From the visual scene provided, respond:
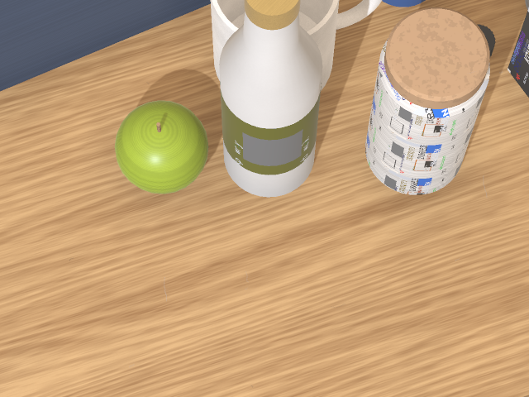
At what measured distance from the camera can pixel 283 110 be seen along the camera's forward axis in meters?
0.92

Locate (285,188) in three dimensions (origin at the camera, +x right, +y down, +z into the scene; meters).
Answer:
(0.014, -0.007, 1.039)

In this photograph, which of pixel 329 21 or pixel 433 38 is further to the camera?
pixel 329 21

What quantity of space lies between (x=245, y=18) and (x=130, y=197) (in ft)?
0.72

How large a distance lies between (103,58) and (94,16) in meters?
0.05

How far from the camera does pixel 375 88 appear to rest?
3.162 feet

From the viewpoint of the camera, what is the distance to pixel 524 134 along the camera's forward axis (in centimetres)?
106.6

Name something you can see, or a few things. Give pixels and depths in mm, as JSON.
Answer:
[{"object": "jar", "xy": [426, 99], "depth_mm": 910}]

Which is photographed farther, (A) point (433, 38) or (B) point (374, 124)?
(B) point (374, 124)

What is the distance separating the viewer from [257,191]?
3.420 feet

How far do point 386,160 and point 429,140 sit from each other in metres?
0.06

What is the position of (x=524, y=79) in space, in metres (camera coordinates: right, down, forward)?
(0.172, -0.079, 1.064)

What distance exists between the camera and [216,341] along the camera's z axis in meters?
1.01

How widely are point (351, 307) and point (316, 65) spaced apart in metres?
0.18

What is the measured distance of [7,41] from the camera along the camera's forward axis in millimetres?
1019

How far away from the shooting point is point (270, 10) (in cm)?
83.9

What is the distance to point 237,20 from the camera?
1090 mm
